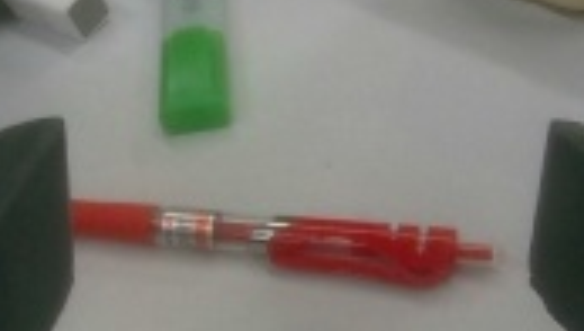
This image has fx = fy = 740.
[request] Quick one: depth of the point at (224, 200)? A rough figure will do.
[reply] 23 cm
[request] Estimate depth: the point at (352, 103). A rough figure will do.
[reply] 25 cm
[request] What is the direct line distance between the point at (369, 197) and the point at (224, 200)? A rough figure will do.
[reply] 4 cm
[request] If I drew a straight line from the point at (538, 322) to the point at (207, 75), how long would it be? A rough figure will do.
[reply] 13 cm
